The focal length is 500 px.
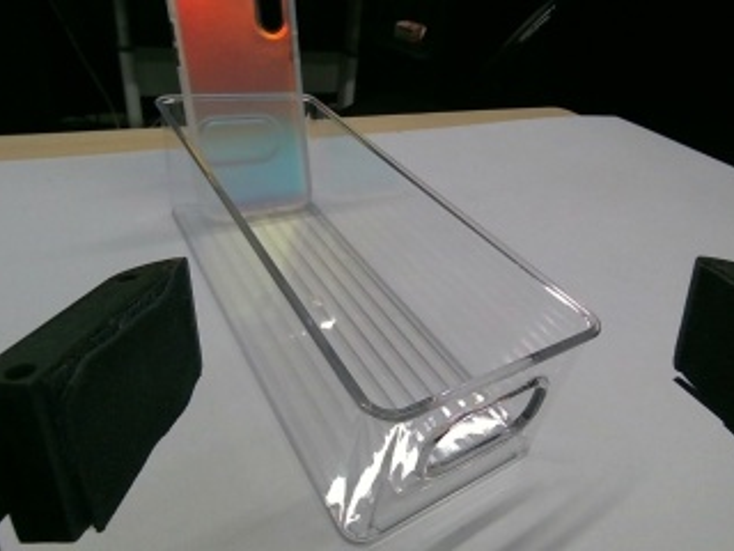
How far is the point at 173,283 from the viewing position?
0.09m

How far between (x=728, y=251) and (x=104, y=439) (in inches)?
18.97

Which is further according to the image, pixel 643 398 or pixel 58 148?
pixel 58 148

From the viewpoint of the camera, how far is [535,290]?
0.20 m

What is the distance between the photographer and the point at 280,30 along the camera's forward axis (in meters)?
0.32

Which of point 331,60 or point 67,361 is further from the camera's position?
point 331,60

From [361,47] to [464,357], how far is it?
1.82m

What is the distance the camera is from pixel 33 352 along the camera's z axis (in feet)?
0.21

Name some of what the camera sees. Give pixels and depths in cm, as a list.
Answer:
- tray (379, 311): 27.9 cm
- phone case (235, 70): 31.1 cm

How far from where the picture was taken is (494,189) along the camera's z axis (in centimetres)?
43.5

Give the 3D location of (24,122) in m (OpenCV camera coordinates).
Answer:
(-0.982, -0.439, 1.490)

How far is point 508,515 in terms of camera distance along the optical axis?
187 mm

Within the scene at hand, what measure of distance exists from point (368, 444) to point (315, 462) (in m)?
0.06

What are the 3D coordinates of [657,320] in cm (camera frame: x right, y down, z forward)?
(18.7, 2.9, 30.6)

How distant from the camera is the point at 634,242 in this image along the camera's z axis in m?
0.39

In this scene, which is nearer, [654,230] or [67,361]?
[67,361]

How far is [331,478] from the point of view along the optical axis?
7.29 inches

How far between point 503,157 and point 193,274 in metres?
0.34
